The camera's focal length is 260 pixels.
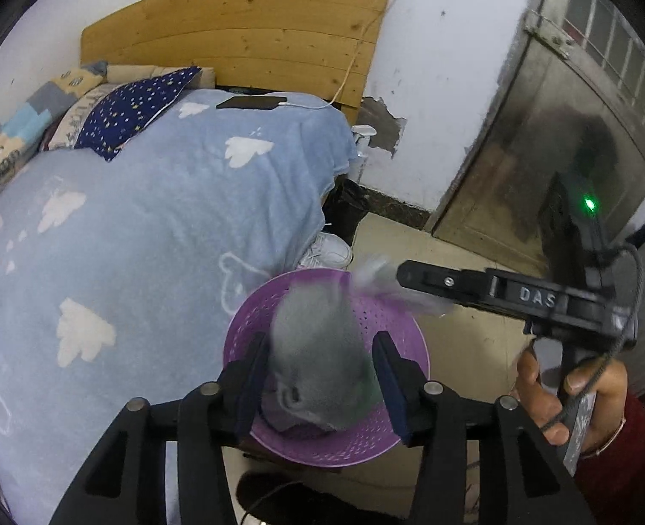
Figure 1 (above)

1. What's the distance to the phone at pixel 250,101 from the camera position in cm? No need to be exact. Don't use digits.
Fifty-one centimetres.
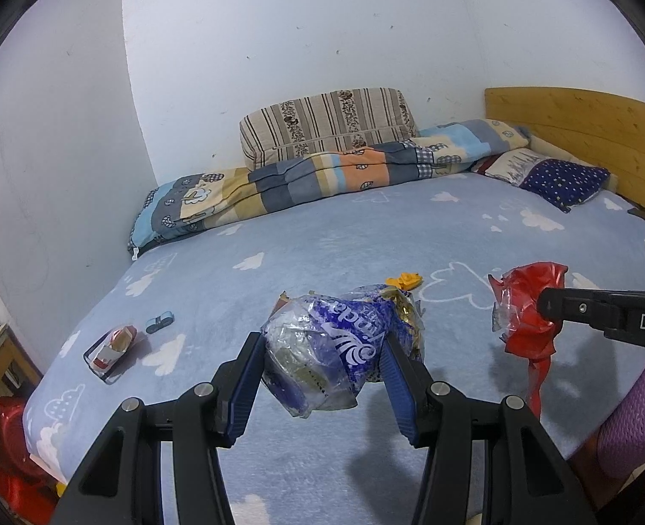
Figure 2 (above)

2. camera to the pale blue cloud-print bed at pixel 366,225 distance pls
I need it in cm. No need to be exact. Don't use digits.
Sixty-four centimetres.
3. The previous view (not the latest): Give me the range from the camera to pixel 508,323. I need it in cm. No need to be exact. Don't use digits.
Seventy-six centimetres.
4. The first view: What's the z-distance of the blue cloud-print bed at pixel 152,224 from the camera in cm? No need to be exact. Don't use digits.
Twenty-nine centimetres.
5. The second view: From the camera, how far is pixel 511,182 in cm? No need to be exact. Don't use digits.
Seventy-three centimetres.
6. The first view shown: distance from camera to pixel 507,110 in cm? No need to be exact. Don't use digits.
Fifty-two centimetres.
